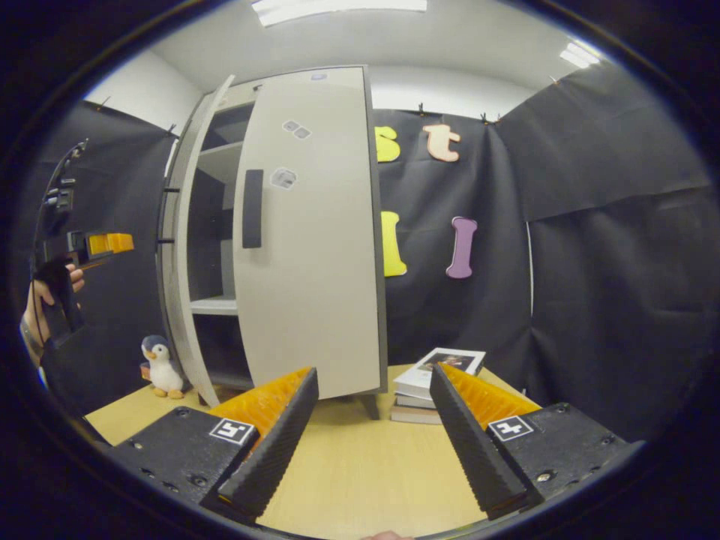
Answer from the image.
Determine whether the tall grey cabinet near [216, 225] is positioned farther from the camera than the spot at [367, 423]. yep
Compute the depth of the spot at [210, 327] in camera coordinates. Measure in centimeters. The spot at [210, 327] sits about 60.5 cm away.
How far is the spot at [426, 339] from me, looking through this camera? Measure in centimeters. 97.1 cm, roughly.
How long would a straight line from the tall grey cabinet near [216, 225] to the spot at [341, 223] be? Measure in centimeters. roughly 52.1 cm
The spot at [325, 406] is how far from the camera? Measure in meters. Depth: 0.527 m.
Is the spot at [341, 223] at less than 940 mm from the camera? yep
